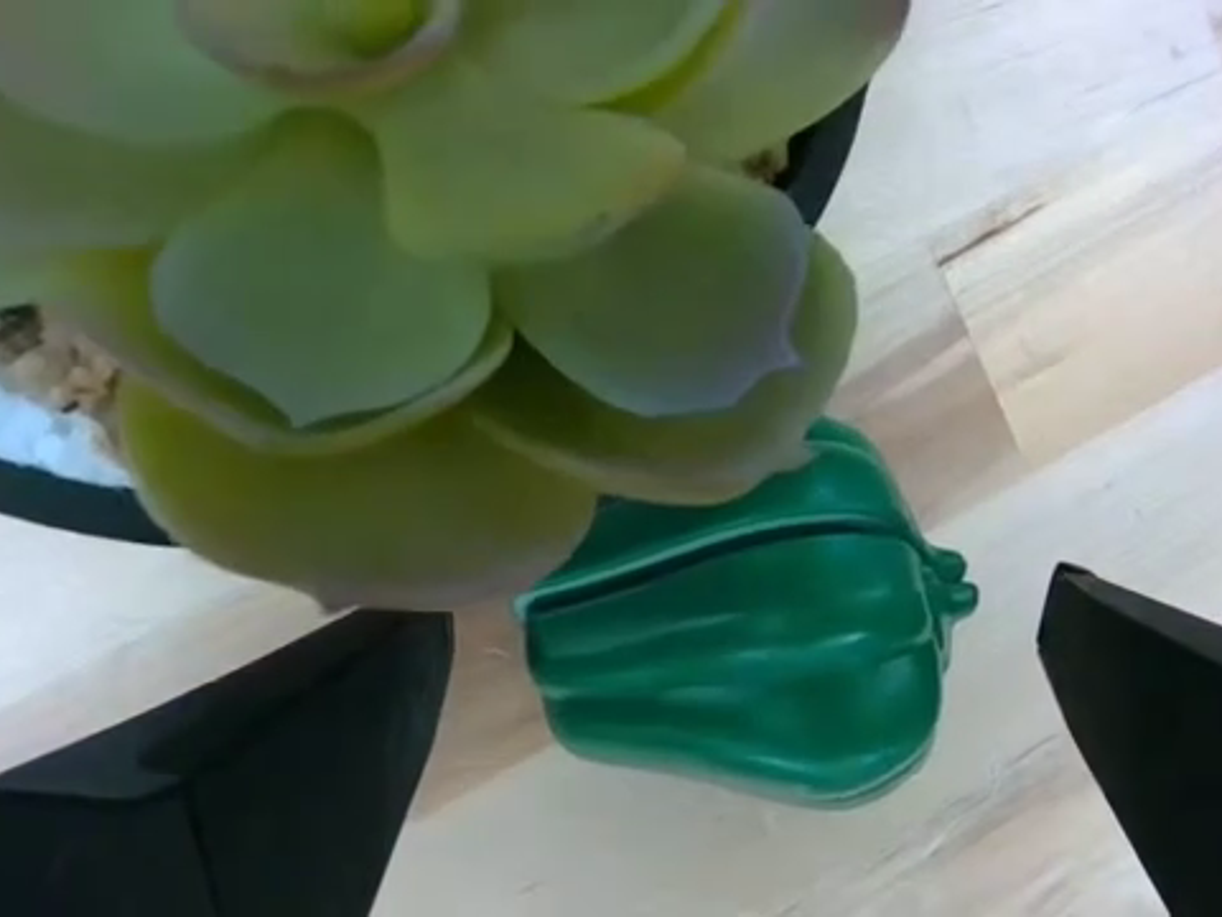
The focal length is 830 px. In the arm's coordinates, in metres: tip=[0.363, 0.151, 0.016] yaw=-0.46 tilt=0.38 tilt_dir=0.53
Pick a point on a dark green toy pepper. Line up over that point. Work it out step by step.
Dark green toy pepper: at (739, 632)
Going straight down, the gripper lands at: (740, 611)
Gap right in the picture ~ -0.005 m
Gap up in the picture ~ 0.001 m
Picture right, in the arm's axes = (cos(yaw), sin(yaw)) = (cos(-0.46), sin(-0.46)) = (0.896, -0.444)
Picture up, in the arm's axes = (-sin(yaw), cos(yaw)) = (0.444, 0.896)
Move = gap right * picture right + gap up * picture up = -0.005 * (0.896, -0.444) + 0.001 * (0.444, 0.896) = (-0.004, 0.003) m
Goal = tip + move = (0.363, 0.151) + (-0.004, 0.003) = (0.359, 0.154) m
Length of the move = sqrt((-0.004)**2 + 0.003**2) = 0.005 m
Already lined up (within 0.02 m)? 0.005 < 0.02, so yes
